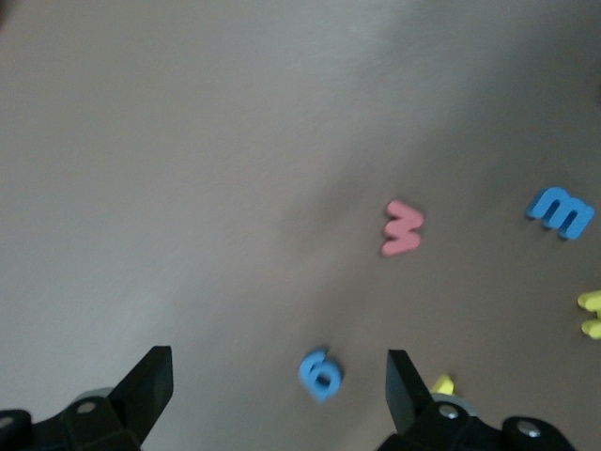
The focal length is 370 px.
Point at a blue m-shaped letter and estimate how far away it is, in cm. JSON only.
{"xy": [560, 211], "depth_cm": 24.1}
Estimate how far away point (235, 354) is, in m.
0.27
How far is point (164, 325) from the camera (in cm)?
26.3
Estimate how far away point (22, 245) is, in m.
0.26
